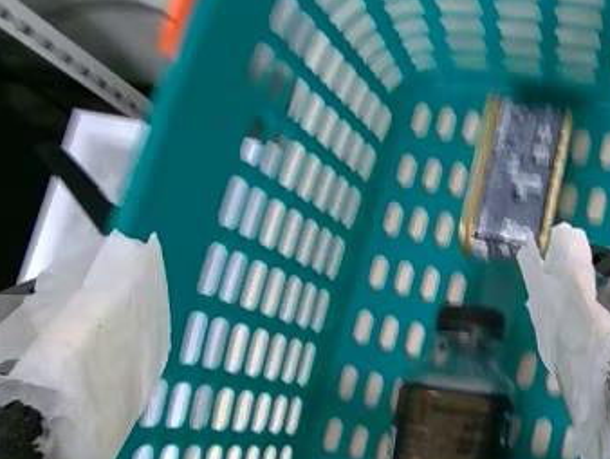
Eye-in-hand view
> How far does the can at x=515, y=174 lie from the point of view of this shot? Answer in a sentence.
The camera is 0.407 m from the can at x=515, y=174.
> How far does pixel x=425, y=168 lie from the point of view of this shot? Answer in a sentence.
The camera is 0.476 m from pixel x=425, y=168.
> How far does pixel x=574, y=214 lie from the point of view of this shot? Answer in a sentence.
The camera is 0.434 m from pixel x=574, y=214.
> How far does pixel x=439, y=181 lie from the point of view of this shot? Answer in a sentence.
The camera is 0.471 m from pixel x=439, y=181.
